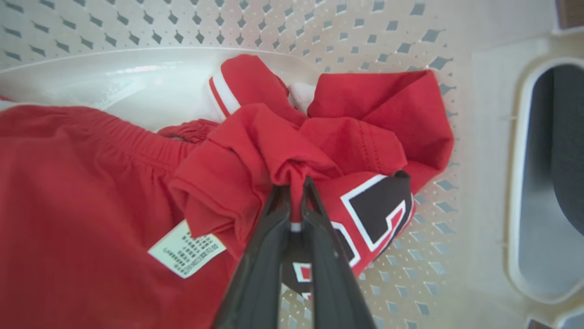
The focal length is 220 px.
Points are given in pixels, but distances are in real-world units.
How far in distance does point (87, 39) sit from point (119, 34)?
0.019 meters

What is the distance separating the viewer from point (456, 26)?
0.286 ft

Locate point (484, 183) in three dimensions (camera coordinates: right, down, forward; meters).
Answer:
(0.090, 0.004, 0.100)

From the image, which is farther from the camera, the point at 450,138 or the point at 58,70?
the point at 58,70

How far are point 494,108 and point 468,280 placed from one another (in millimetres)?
86

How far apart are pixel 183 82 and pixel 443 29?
0.166m

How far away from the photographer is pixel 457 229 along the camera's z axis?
112mm

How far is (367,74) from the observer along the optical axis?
125mm

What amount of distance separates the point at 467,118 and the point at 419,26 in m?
0.048

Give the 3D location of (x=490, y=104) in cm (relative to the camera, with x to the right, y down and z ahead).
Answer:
(8.5, -3.0, 9.1)

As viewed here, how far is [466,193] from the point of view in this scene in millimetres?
106

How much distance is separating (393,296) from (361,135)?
0.103 meters

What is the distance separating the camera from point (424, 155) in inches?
4.54

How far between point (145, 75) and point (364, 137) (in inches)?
6.21

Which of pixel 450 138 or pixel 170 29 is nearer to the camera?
pixel 450 138

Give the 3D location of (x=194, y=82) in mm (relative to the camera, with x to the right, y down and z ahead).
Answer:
(-76, -71, 167)

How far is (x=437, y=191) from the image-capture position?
0.384 ft

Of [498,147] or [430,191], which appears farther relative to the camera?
[430,191]

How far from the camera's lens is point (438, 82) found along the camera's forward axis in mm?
102

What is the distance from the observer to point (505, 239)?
0.327ft

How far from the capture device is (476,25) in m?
0.083
